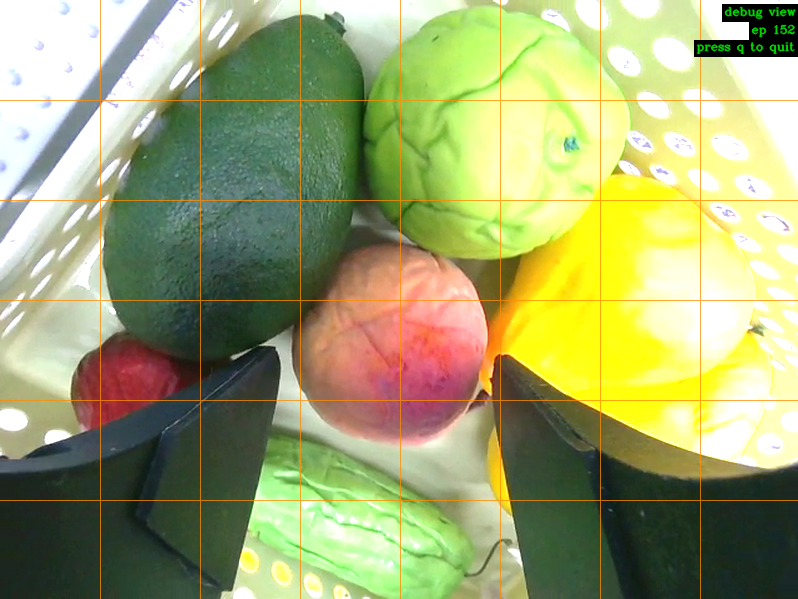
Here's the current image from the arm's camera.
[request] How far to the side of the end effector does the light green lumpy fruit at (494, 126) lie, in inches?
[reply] 1.0 in right
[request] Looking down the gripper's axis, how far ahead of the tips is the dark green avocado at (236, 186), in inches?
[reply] 0.4 in
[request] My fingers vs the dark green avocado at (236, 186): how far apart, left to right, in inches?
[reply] 1.2 in left
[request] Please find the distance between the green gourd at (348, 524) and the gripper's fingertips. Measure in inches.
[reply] 2.7 in
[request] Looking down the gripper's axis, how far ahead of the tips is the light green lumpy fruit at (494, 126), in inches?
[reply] 0.7 in
